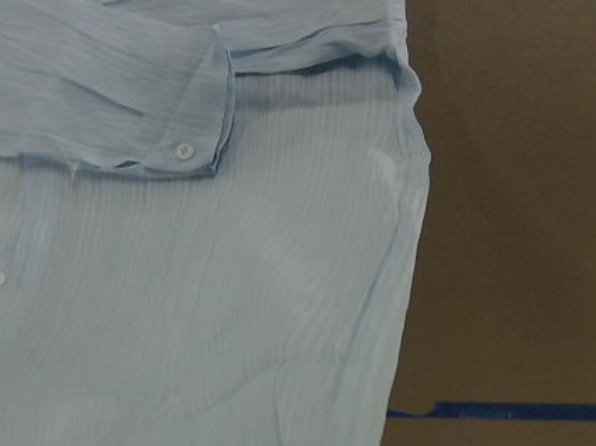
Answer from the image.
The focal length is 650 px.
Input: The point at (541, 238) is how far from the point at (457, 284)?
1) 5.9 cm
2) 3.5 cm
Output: 1
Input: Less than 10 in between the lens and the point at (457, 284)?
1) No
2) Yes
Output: 1
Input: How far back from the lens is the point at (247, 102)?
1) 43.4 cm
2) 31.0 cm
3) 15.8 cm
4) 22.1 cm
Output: 1
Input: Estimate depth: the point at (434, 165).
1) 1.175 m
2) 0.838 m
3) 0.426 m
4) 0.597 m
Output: 3
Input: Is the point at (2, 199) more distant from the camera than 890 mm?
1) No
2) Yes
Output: 1
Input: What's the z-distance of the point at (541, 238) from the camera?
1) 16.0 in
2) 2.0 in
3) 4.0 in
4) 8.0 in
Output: 1
